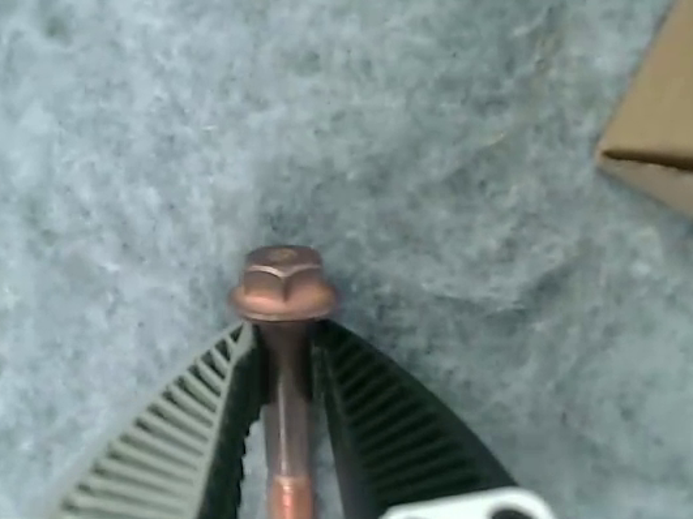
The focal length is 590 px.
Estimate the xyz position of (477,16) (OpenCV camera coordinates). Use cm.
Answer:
(2.5, -4.7, 11.6)

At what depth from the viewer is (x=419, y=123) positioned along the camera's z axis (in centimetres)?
11.8

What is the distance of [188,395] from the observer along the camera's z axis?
0.100 meters

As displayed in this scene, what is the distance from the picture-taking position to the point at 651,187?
4.51 inches

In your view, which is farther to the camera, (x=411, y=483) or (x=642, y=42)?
(x=642, y=42)

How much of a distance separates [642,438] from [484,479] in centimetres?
6.7

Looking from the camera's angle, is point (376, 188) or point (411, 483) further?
point (376, 188)

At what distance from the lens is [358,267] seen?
0.122 meters

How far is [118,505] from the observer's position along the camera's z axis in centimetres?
8.0

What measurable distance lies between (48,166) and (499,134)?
8.8cm

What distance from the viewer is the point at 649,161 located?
0.110 m

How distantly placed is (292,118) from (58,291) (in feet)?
0.188

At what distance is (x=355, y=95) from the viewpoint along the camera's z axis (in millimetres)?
117

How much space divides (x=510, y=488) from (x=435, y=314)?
46 millimetres

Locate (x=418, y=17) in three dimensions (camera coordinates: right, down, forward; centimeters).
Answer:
(1.4, -4.7, 11.5)

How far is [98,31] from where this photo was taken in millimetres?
108

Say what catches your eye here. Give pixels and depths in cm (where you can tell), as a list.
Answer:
- copper bolt (285, 384): 11.6 cm
- cardboard box (688, 97)
